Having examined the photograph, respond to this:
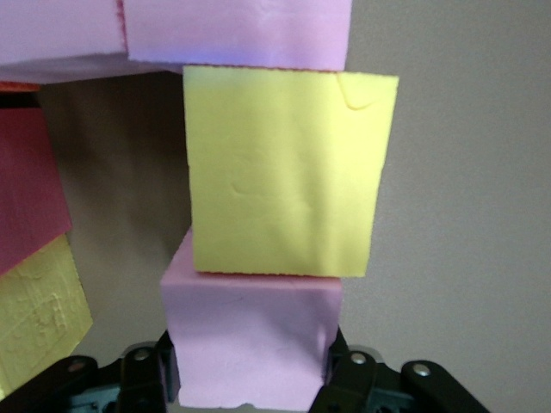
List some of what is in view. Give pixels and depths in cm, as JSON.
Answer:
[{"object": "yellow block", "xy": [285, 173], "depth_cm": 9.6}, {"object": "pink block", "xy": [249, 340], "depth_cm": 11.6}, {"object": "red block", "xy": [27, 189], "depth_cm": 13.7}]

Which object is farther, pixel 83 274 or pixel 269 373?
pixel 83 274

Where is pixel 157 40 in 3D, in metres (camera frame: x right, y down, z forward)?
(-0.031, -0.044, 0.086)

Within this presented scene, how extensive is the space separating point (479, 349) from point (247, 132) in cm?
19.1

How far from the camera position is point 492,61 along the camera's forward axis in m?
0.143

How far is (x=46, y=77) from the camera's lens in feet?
0.413

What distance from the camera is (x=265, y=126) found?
0.302ft

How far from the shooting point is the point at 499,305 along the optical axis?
0.600ft

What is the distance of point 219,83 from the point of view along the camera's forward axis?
0.089 meters

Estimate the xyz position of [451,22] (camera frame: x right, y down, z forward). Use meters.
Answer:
(0.072, -0.078, 0.138)

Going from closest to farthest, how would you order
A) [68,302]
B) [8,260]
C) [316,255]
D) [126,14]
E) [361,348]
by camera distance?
1. [126,14]
2. [316,255]
3. [8,260]
4. [68,302]
5. [361,348]

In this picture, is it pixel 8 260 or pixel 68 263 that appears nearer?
pixel 8 260

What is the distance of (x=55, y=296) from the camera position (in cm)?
15.8

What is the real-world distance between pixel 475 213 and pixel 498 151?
0.103 ft

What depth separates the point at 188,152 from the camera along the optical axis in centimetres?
9.2

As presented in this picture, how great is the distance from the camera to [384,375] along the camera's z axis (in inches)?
4.41

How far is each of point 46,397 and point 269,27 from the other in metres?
0.115

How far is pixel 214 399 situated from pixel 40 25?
5.27 inches
